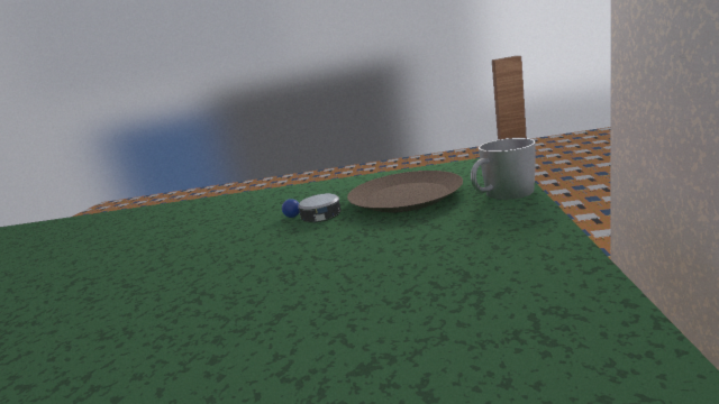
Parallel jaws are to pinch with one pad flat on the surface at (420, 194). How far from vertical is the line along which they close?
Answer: 1°
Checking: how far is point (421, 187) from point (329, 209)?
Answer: 21.5 cm
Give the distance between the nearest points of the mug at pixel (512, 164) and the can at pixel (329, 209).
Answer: 26.6 cm
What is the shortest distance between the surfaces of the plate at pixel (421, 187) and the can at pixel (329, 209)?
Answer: 1.8 cm
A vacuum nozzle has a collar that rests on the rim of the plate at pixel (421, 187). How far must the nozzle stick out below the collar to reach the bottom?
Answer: 1.9 cm
